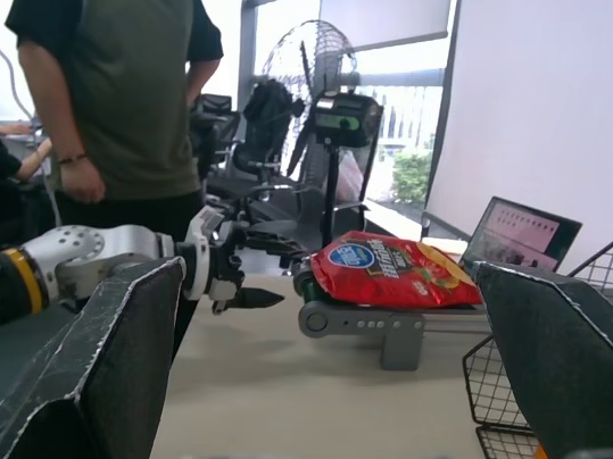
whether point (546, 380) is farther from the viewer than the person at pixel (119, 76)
No.
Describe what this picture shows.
A red snack package lies on a small conveyor on a pale table, with a robot arm beside it and people, chairs and a fan in the background.
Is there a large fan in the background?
Yes, there is.
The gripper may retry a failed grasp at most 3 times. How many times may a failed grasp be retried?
A failed grasp may be retried at most 3 times.
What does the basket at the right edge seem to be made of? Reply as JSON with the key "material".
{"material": "metal wire"}
